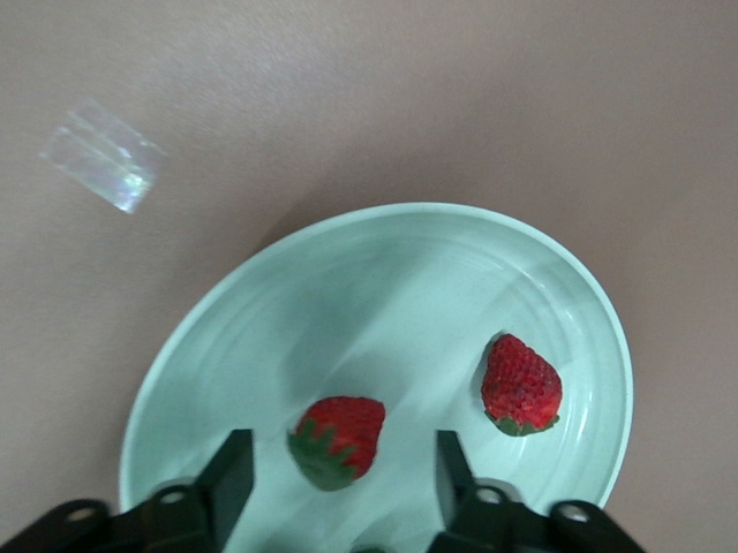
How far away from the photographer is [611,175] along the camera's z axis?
0.192 metres

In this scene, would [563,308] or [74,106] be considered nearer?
[74,106]

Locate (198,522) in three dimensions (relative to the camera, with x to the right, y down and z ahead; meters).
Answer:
(-0.038, 0.053, 0.098)

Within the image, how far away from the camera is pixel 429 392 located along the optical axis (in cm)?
18.7

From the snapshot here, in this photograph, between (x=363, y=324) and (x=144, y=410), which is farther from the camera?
(x=363, y=324)

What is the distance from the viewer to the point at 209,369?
0.511 ft

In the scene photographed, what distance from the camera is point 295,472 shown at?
0.589 ft

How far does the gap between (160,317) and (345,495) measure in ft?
0.344

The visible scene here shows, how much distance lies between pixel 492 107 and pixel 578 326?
9.5cm

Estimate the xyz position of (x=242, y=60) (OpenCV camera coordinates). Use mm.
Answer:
(-43, -73, 146)

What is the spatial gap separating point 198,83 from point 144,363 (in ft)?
0.323

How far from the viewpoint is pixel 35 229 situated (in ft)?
0.465

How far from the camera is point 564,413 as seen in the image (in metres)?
0.200

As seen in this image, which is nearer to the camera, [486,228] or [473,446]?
[486,228]

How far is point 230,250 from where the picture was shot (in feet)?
0.520

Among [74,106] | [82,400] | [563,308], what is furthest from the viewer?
[563,308]

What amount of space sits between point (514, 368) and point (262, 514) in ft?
0.384

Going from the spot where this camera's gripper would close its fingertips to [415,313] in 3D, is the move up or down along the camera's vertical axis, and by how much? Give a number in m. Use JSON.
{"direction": "up", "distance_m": 0.049}

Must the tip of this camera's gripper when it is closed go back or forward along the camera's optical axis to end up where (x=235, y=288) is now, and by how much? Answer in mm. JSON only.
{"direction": "back", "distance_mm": 22}

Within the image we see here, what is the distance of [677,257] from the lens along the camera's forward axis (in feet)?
0.692

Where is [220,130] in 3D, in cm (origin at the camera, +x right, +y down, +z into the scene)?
(-5.1, -5.1, 14.9)

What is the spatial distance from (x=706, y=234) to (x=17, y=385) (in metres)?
0.293

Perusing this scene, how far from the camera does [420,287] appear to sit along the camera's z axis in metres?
0.175

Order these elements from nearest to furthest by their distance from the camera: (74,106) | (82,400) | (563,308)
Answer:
(74,106) < (82,400) < (563,308)

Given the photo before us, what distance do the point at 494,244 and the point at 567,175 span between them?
0.052 m

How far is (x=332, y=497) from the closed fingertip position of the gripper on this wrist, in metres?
0.036

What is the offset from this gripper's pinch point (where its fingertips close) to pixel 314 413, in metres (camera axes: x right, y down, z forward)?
(-0.012, -0.013, 0.003)
